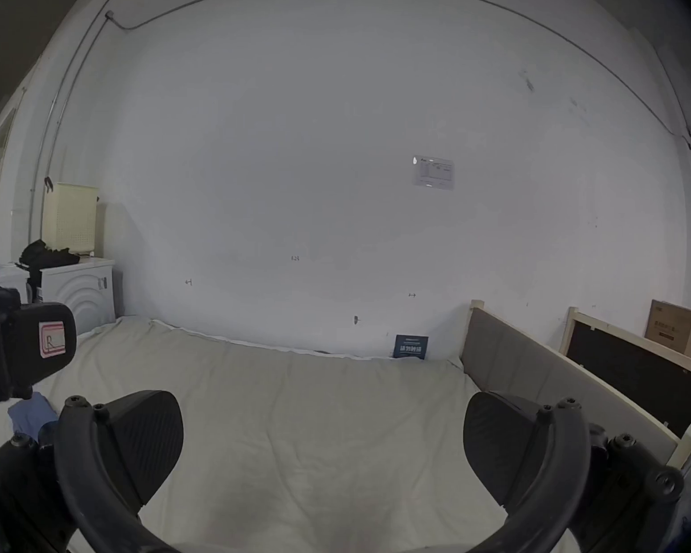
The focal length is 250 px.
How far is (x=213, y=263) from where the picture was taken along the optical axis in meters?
1.276

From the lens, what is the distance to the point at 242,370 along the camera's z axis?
94.1cm

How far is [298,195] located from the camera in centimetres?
122.6

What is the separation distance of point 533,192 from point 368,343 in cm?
132.0

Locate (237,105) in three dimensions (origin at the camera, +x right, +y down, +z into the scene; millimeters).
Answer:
(-601, -990, 1155)

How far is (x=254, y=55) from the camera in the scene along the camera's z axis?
1.101 m

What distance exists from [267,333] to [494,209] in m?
1.424

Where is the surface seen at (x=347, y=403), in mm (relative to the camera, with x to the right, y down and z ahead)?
(14, 449, 832)

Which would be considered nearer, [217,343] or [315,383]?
[315,383]

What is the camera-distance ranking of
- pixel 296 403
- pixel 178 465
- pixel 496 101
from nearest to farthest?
pixel 178 465, pixel 296 403, pixel 496 101

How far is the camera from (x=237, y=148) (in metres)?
1.192

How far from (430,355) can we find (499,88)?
1695 mm

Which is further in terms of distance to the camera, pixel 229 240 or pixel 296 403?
pixel 229 240

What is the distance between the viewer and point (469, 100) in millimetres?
1139

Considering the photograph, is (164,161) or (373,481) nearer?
(373,481)

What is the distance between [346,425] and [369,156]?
118.5 centimetres

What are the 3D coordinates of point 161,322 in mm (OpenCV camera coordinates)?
(-1065, 279, 1200)

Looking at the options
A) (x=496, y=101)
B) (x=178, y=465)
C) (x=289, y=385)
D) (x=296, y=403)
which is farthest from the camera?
(x=496, y=101)

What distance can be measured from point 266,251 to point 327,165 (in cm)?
54.3

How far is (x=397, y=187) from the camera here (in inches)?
47.92

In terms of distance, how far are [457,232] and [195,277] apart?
147.1 centimetres

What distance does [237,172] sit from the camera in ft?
3.975

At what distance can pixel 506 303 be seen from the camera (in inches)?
50.38
